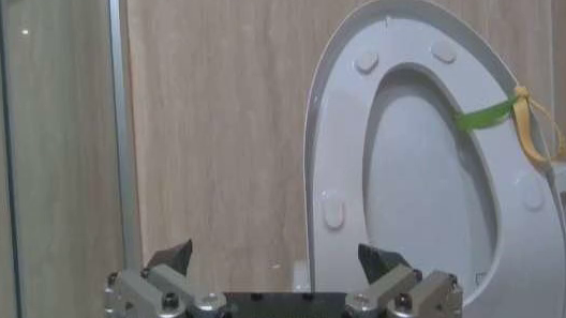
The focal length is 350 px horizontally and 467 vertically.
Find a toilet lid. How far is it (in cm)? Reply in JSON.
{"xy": [407, 184], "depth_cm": 59.4}
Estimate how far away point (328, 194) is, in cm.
54.3
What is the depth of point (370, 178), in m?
0.591
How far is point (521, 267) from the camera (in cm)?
48.8
